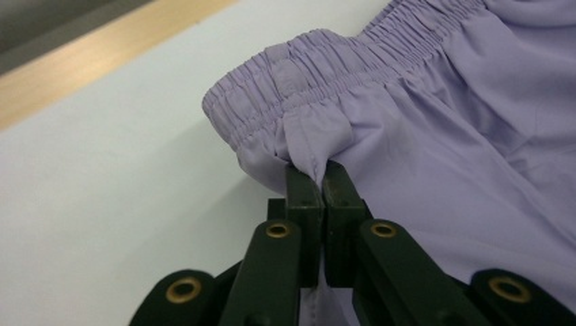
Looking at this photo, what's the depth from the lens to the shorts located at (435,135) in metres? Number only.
0.166
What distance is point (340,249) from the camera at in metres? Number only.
0.080
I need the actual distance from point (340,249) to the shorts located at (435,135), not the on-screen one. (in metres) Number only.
0.118
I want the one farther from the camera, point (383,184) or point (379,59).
point (379,59)
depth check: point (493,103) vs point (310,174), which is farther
point (493,103)
